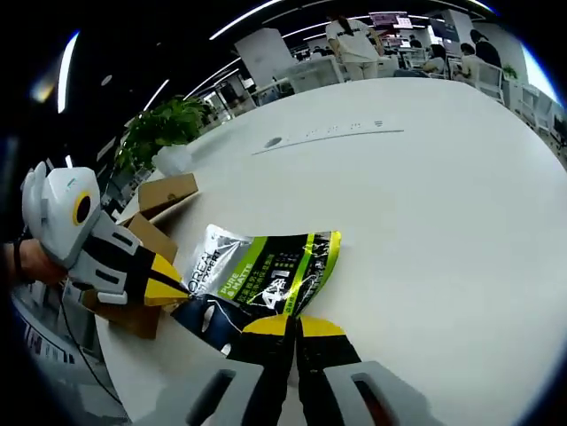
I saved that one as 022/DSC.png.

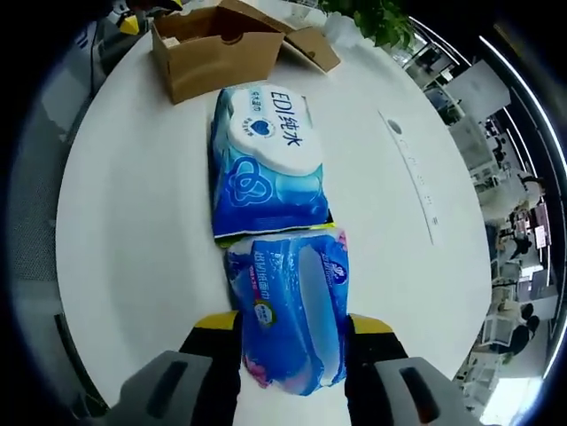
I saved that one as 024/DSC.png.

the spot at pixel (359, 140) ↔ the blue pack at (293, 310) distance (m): 0.263
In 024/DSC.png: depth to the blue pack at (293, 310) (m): 0.105
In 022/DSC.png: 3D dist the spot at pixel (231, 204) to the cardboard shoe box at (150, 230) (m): 0.132
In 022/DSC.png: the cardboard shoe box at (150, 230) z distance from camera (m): 0.208
